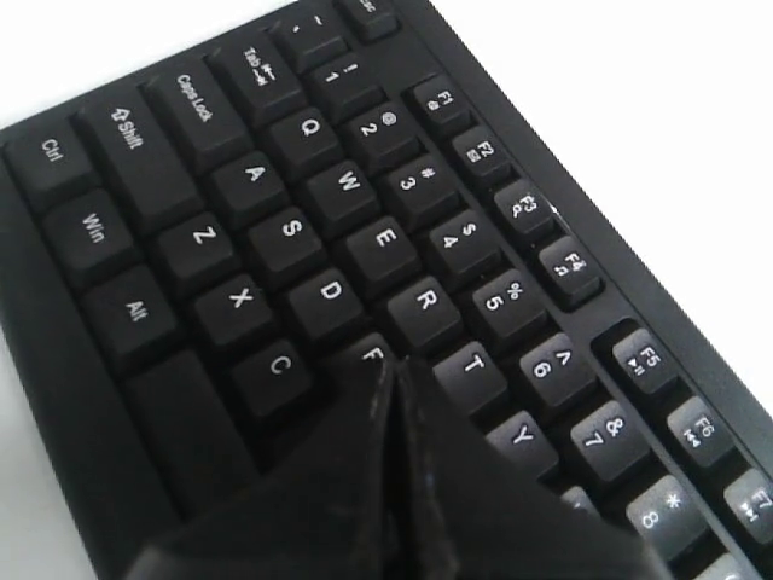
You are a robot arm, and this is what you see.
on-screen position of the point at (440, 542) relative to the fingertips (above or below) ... Below.
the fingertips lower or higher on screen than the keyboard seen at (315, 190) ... Lower.
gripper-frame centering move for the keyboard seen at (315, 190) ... Left: 1.9 centimetres; up: 3.9 centimetres.
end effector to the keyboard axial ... 4.9 centimetres.
